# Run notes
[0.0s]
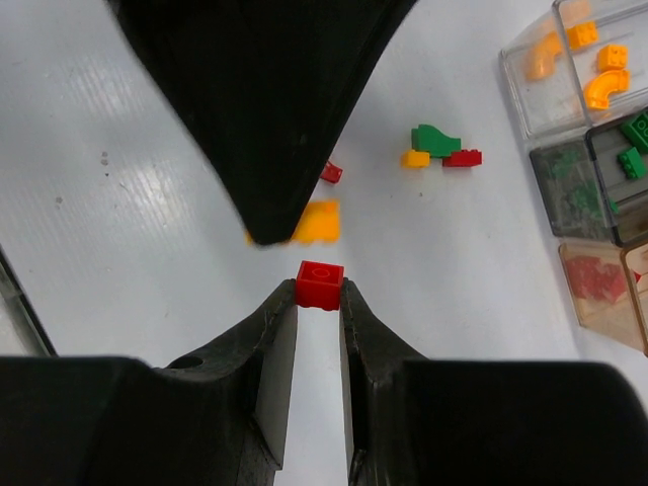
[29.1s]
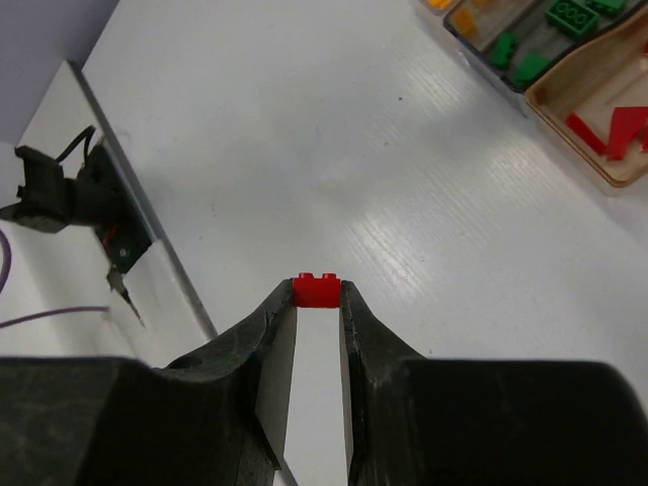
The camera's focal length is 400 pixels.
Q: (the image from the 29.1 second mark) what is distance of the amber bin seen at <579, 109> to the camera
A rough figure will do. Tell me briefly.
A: It's roughly 28 cm from the lens.
